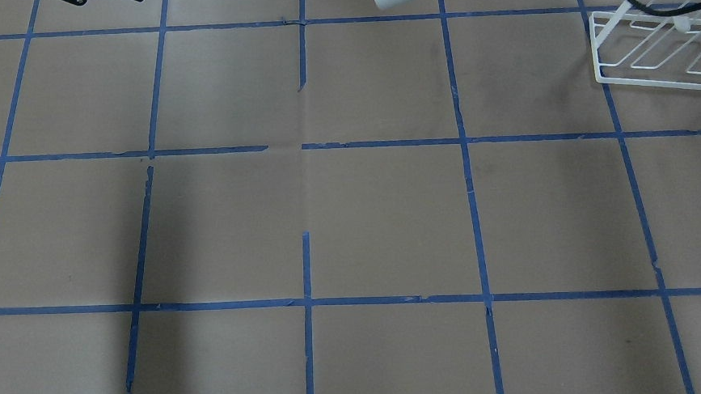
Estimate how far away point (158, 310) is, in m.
0.794
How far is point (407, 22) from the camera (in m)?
0.967
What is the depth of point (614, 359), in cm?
73.9
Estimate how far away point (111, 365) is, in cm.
76.4
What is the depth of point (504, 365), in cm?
74.0
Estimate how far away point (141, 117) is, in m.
0.919
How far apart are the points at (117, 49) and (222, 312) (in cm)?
49.4
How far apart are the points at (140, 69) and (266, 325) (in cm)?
47.7
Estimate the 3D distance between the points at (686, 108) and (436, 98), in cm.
38.1
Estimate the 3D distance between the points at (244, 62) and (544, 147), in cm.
49.6
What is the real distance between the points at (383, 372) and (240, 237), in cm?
27.0
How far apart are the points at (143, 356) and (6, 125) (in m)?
0.449
